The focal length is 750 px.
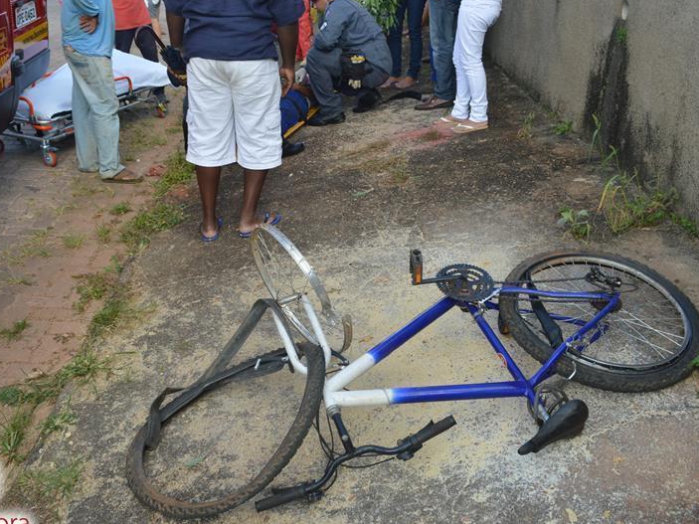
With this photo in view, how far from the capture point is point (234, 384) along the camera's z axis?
3.43 meters

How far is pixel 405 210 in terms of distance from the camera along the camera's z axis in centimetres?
490

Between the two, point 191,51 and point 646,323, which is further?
point 191,51

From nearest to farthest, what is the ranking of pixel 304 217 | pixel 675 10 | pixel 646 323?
1. pixel 646 323
2. pixel 675 10
3. pixel 304 217

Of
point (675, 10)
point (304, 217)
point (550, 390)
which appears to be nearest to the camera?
point (550, 390)

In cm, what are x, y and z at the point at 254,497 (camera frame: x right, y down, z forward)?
(-35, 87, 276)

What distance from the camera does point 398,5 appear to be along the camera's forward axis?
738 centimetres

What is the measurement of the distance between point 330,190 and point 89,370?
233 cm

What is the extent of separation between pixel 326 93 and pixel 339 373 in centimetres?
444

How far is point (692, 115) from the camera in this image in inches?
158

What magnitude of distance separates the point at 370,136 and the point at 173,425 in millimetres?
3750

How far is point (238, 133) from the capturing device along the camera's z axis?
4.69 meters

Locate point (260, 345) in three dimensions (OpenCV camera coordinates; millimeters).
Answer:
(-445, 415, 3691)

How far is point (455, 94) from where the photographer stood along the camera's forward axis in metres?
6.86

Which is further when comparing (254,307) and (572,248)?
(572,248)

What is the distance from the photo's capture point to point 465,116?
6.25 metres

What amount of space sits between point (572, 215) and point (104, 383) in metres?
2.74

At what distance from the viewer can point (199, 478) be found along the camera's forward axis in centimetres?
293

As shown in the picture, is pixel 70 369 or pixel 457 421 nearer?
pixel 457 421

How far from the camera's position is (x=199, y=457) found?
3.02m

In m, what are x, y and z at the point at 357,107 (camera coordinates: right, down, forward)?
(0.07, -1.45, 7.05)

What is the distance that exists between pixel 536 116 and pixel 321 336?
3.91 meters

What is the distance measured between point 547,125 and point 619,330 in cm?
283
